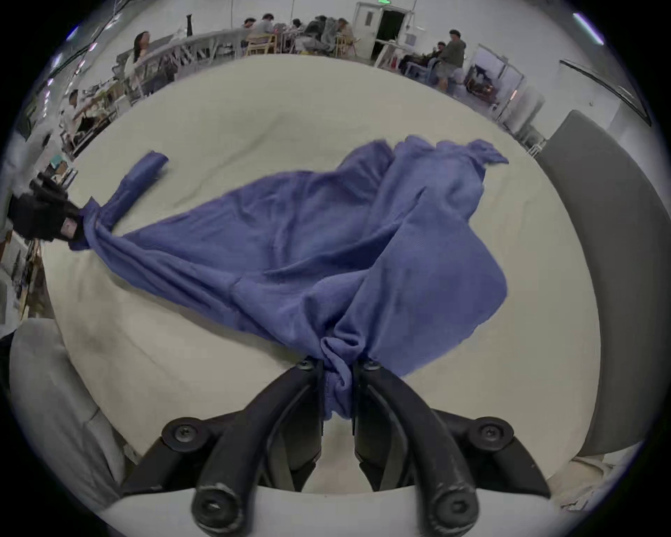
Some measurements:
Prompt: how far away is the blue long-sleeved shirt near (309, 236) from the camera in this shot
It may not be in the frame, in which case answer skip.
Response: around 0.119 m

Prompt: Which one is farther, camera-wise: the spot at pixel (424, 136) or the spot at pixel (216, 140)?
Response: the spot at pixel (424, 136)

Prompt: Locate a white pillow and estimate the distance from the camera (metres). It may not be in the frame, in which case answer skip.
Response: skip

